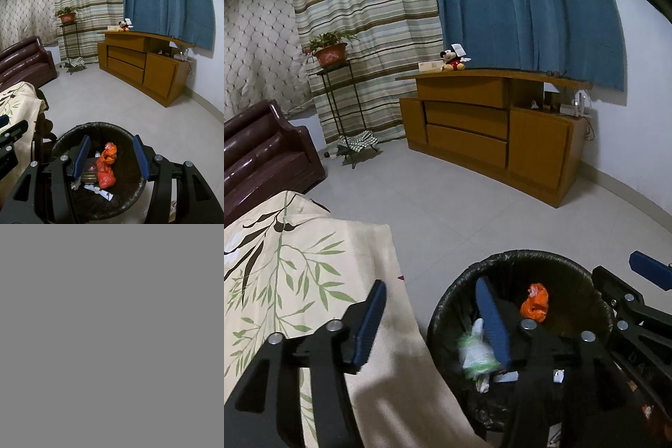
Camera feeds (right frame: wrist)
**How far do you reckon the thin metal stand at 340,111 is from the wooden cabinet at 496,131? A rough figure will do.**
Approximately 59 in

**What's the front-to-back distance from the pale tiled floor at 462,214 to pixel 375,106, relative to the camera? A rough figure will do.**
Approximately 24 in

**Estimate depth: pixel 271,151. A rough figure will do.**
Approximately 54 in

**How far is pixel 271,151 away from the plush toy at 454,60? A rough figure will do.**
Approximately 69 in

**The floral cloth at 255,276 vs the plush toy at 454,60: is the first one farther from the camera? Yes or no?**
No

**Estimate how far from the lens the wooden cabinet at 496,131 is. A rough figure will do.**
Approximately 43 in

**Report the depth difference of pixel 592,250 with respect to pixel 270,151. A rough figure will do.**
Approximately -20 in

